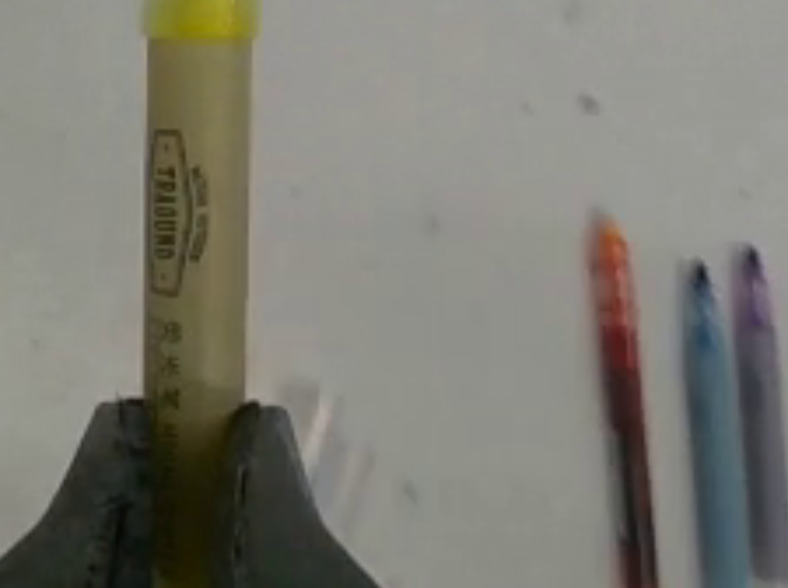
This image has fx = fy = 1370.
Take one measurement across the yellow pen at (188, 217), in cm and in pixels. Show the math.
True size ≈ 1.1 cm
Edge pixels: (146, 217), (248, 219)
Apparent size = √((248 - 146)² + (219 - 217)²) = 102 px
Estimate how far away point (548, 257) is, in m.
0.375
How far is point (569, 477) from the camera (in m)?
0.370
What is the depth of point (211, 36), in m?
0.136
